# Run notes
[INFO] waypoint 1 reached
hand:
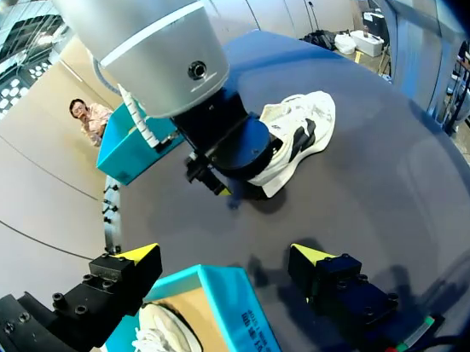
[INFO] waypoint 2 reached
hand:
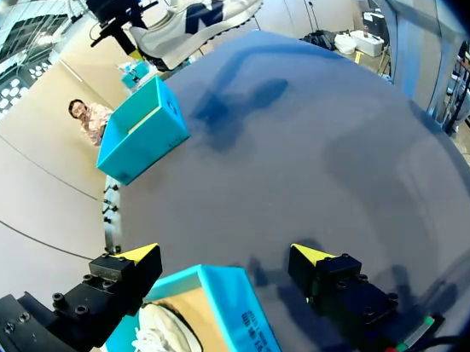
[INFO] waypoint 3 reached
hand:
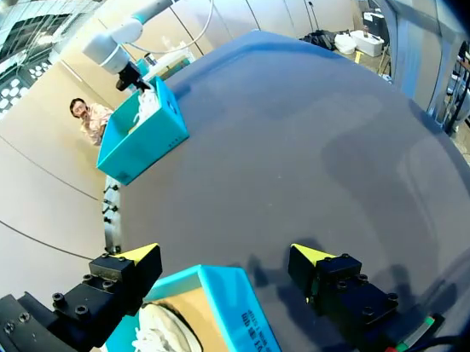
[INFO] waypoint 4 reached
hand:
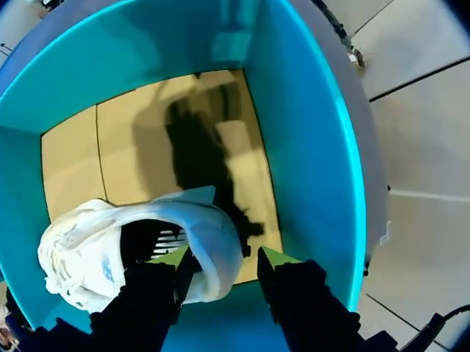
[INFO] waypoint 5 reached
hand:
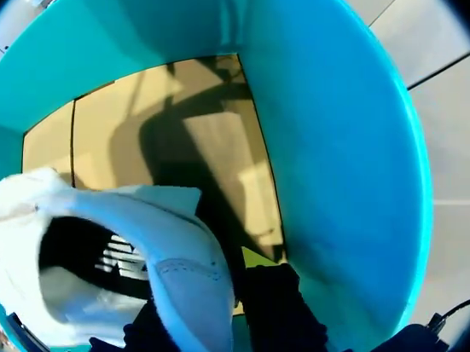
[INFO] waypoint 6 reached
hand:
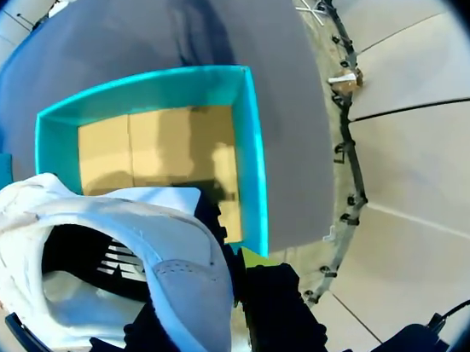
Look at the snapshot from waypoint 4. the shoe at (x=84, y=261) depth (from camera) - 9.5 centimeters
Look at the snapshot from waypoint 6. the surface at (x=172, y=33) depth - 31.1 centimeters
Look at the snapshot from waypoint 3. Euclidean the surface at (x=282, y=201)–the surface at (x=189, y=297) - 27.5 centimeters
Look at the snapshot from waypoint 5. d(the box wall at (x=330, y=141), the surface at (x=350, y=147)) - 1.3 centimeters
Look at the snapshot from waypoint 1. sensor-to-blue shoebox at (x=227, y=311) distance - 17.0 centimeters
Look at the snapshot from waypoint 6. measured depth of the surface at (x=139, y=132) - 31.9 centimeters
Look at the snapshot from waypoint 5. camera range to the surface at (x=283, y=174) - 14.2 centimeters
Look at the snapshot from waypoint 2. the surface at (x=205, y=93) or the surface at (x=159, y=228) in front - the surface at (x=159, y=228)
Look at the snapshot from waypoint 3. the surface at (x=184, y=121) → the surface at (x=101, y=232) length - 179.2 centimeters
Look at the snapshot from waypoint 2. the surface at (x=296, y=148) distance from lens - 38.0 centimeters
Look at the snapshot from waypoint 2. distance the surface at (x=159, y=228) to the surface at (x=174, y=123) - 29.7 centimeters
